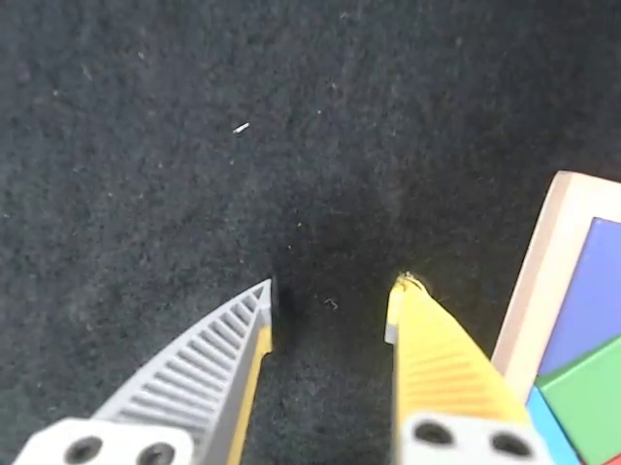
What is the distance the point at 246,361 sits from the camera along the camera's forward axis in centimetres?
9.8

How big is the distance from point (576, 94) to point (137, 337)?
13.8 cm

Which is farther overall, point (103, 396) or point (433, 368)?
point (103, 396)

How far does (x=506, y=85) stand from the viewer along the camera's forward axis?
4.64 inches

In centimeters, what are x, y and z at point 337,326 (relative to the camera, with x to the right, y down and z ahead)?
(1.1, 2.9, 12.8)

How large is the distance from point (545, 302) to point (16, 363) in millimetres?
150

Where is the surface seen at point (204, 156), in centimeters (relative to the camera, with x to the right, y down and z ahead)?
(-2.6, -1.9, 11.8)

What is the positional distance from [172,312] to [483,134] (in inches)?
3.90

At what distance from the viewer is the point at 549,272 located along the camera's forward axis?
120mm

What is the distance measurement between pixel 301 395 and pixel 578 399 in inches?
3.10

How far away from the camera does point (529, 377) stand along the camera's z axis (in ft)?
0.408

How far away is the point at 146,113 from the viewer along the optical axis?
0.116 m

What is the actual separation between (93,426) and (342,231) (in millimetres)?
75

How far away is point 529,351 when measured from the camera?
0.405 ft

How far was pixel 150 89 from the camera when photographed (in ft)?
0.378

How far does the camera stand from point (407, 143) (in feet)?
0.392

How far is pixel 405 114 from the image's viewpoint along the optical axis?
11.8 centimetres

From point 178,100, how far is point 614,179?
4.75 inches

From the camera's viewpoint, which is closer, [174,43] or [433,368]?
[433,368]

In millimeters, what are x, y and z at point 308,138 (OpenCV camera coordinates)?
(2, -24, 118)

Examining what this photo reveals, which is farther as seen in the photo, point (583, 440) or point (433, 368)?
point (583, 440)
